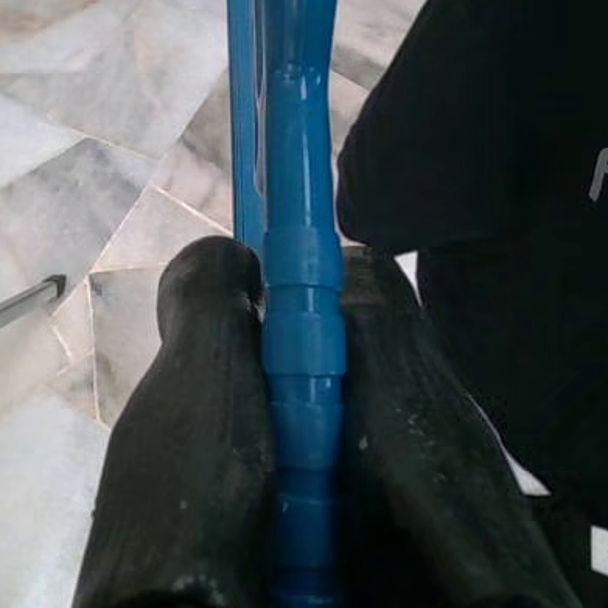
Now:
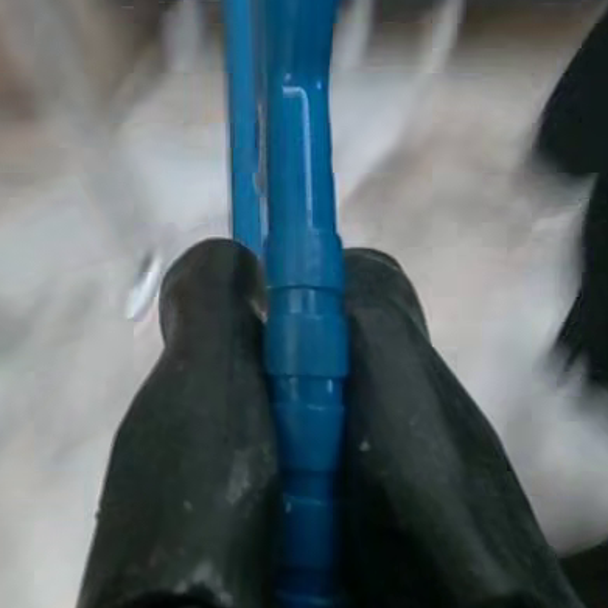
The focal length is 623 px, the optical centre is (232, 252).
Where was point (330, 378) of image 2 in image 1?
on the gripper
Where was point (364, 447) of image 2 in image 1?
on the gripper
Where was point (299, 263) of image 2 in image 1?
moved
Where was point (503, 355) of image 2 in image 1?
hidden
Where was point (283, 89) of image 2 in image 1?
moved
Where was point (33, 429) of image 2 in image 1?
out of view
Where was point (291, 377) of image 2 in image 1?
on the gripper
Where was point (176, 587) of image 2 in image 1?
on the gripper
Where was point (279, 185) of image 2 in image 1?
on the gripper
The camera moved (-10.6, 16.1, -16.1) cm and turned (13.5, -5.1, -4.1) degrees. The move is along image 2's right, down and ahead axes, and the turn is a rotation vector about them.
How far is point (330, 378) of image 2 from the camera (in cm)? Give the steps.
In image 1: it moves with the camera, so can't triangulate
Depth ≈ 6.6 cm
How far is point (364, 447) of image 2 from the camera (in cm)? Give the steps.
In image 1: it moves with the camera, so can't triangulate
Depth ≈ 6.0 cm
